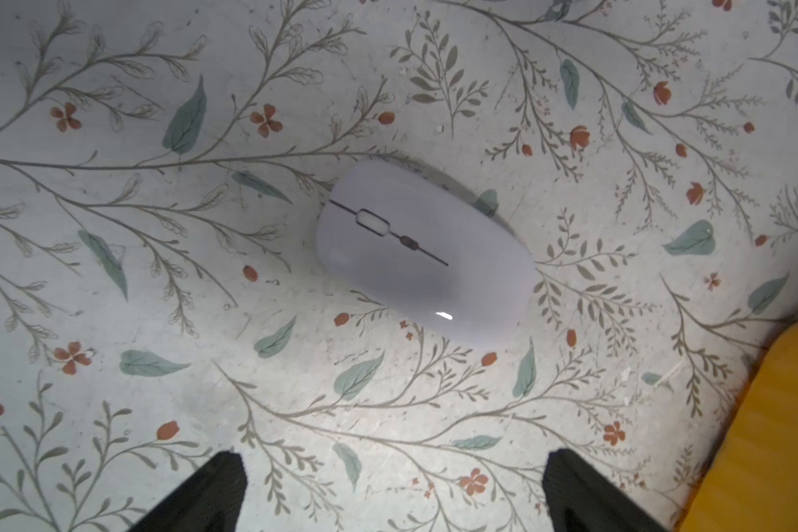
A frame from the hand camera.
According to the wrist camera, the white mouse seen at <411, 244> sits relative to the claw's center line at 3.9cm up.
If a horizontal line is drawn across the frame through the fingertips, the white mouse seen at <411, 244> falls above it.
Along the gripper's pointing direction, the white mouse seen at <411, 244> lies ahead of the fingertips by 7.0cm.
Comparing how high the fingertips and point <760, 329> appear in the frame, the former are lower.
